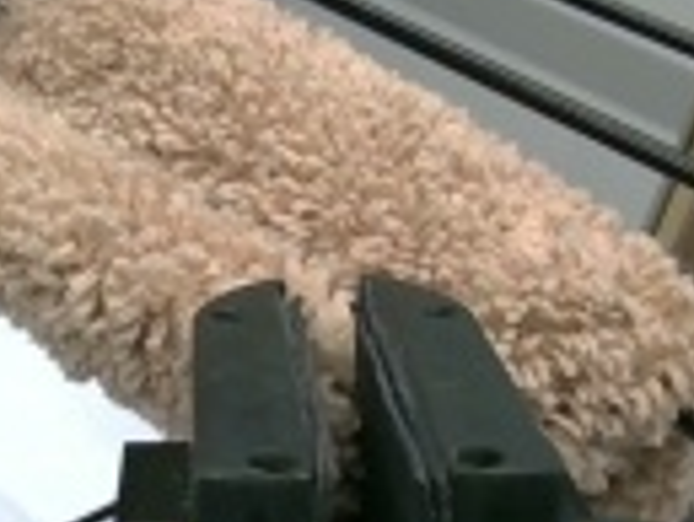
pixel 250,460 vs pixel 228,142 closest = pixel 250,460
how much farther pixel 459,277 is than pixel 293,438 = 1.7 inches
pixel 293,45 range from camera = 6.5 inches
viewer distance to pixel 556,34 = 58.2 inches
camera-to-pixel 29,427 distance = 18.8 inches
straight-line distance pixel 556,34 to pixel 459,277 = 55.3 inches
